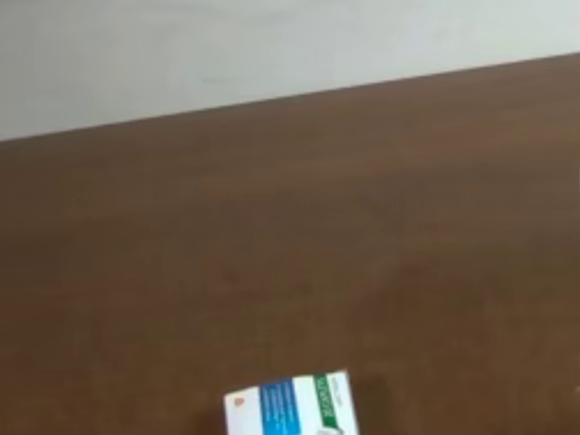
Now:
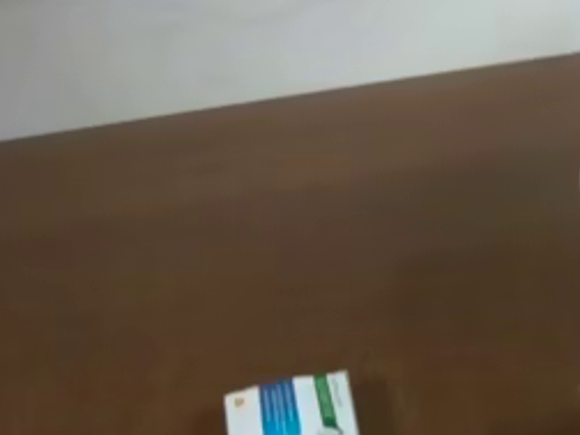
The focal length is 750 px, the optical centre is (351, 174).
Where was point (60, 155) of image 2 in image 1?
[60, 155]
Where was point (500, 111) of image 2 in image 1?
[500, 111]
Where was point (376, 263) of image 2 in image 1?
[376, 263]
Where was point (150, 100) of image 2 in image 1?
[150, 100]
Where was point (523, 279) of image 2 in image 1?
[523, 279]
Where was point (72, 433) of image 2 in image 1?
[71, 433]
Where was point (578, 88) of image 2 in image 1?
[578, 89]
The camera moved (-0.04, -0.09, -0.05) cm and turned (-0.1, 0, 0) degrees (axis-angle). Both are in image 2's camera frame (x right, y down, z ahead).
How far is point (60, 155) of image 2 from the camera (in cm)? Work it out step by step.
Same point in image 1: (60, 155)
Lens distortion: small
Corrected for the turn = (60, 155) rotated by (0.1, 0, 0) degrees = (60, 154)
Disparity in y = 154 - 155 = -1 px, too small to triangulate
Depth ≈ 57.2 cm
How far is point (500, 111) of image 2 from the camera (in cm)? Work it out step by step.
Same point in image 1: (500, 111)
Lens distortion: small
Corrected for the turn = (500, 111) rotated by (0.1, 0, 0) degrees = (500, 110)
Disparity in y = 110 - 111 = -1 px, too small to triangulate
Depth ≈ 55.5 cm
